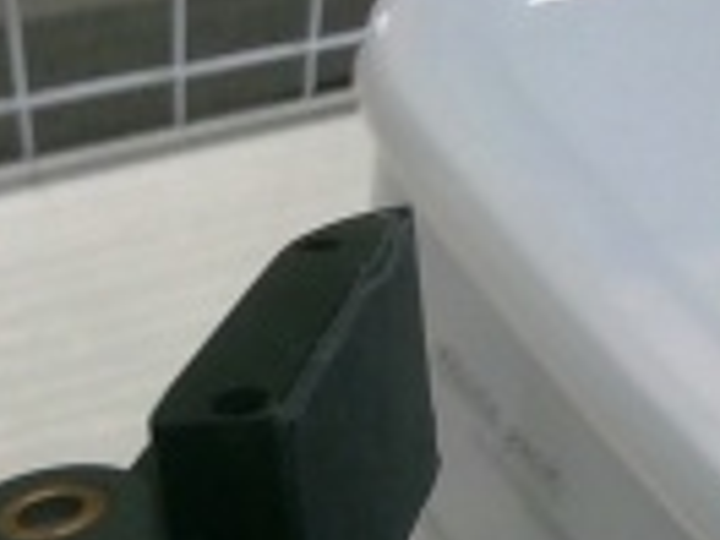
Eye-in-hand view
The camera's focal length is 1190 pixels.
What's the camera depth reading for the point at (35, 193)? Round it.
Answer:
49cm.
Let me know whether the point at (188, 444) is farther from the camera than 3cm. Return a boolean.
Answer:
True
What's the z-distance of the point at (324, 122) from the camera? Round it.
Answer:
54cm.
What distance separates the point at (111, 177) from the camera? Round it.
Answer:
50cm.
